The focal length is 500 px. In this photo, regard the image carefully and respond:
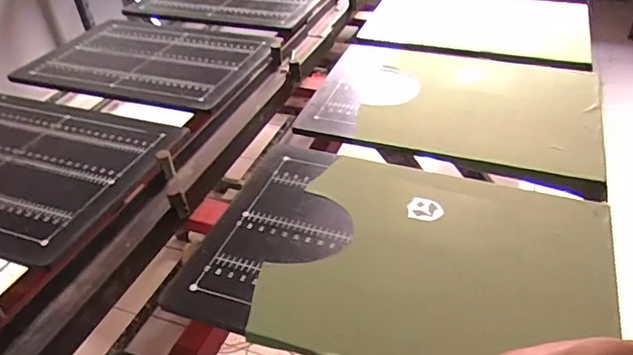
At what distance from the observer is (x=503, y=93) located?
1012mm

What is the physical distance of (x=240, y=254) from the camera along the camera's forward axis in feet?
2.511

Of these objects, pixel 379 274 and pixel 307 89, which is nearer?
pixel 379 274

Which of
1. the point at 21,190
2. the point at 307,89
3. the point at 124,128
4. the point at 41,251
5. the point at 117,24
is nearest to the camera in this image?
the point at 41,251

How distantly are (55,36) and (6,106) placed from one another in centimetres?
166.6

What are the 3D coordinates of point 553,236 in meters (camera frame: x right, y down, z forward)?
(0.351, 0.087, 0.733)

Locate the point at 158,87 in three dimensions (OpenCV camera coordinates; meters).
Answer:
(-0.360, -0.205, 1.160)

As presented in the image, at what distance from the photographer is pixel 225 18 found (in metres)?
1.446

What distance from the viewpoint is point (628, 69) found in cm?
234.0

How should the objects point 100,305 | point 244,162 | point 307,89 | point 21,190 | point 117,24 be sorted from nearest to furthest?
1. point 100,305
2. point 21,190
3. point 307,89
4. point 117,24
5. point 244,162

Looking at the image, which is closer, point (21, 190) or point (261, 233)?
point (261, 233)

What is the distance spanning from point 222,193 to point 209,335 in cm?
138.3

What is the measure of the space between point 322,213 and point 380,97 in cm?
51.7

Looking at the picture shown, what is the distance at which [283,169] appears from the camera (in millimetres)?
905

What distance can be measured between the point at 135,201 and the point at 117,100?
0.378 metres

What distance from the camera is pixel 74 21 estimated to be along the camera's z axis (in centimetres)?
258.5

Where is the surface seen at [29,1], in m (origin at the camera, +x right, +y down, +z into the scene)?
(-1.291, -0.796, 2.307)

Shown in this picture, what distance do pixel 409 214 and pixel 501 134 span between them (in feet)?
1.012

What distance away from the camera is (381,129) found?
40.74 inches

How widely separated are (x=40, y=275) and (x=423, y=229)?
0.576 meters

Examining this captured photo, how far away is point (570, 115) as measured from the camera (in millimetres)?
985

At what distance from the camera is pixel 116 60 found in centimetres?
130.8

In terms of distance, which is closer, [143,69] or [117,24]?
[143,69]
